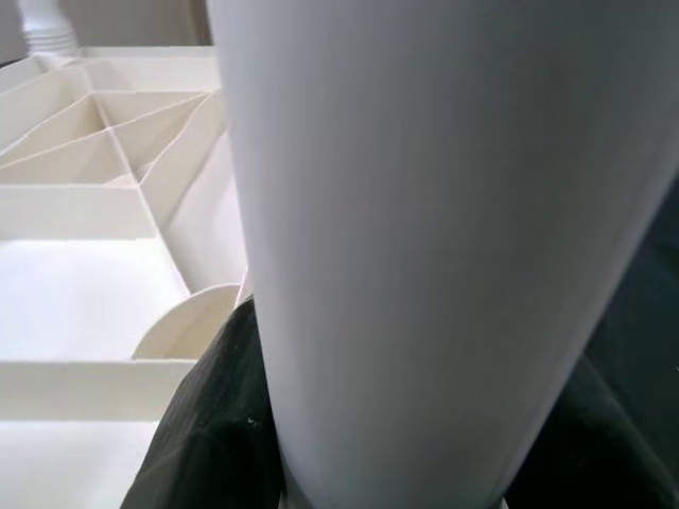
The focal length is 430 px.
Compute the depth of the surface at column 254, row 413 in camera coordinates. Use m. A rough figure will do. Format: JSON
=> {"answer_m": 0.06}
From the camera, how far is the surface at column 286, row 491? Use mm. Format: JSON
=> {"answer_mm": 64}
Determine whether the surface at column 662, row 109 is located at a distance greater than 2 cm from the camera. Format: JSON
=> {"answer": true}
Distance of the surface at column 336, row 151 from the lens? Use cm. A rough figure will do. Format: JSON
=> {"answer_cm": 4}
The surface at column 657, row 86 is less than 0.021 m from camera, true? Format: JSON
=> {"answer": false}
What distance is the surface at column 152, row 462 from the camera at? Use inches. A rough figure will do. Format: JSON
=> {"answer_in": 2}
